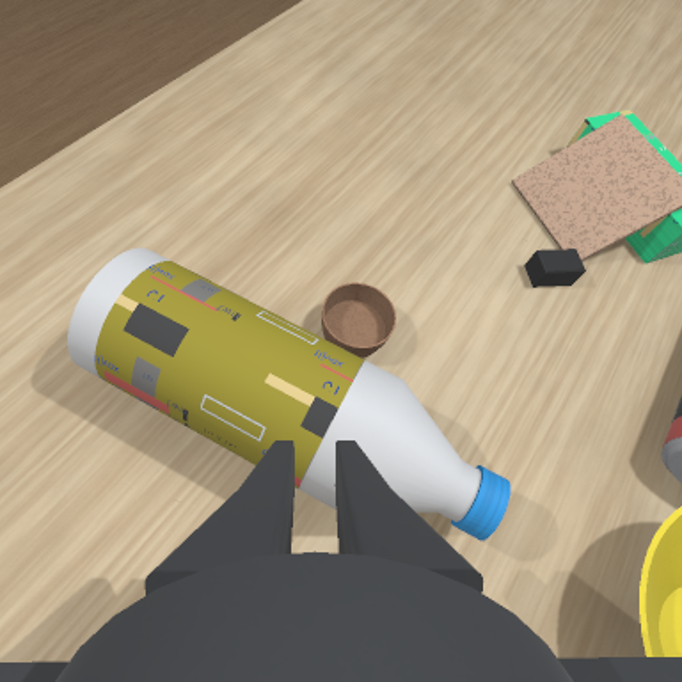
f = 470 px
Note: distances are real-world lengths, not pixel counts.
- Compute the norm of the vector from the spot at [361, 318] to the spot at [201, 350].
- Approximately 11.7 cm.
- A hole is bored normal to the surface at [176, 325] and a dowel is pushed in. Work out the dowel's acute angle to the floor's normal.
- Approximately 10 degrees.
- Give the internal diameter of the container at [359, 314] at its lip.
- Approximately 4.1 cm.
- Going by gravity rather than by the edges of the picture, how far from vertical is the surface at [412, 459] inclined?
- Approximately 60 degrees.
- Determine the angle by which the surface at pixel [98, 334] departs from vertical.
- Approximately 46 degrees.
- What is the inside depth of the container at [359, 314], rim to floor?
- Approximately 1.5 cm.
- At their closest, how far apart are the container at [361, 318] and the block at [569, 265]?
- Approximately 10.9 cm.
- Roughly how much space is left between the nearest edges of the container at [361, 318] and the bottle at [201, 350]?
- Approximately 1.6 cm.
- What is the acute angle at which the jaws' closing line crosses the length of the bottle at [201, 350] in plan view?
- Approximately 28 degrees.
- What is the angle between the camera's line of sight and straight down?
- Approximately 29 degrees.
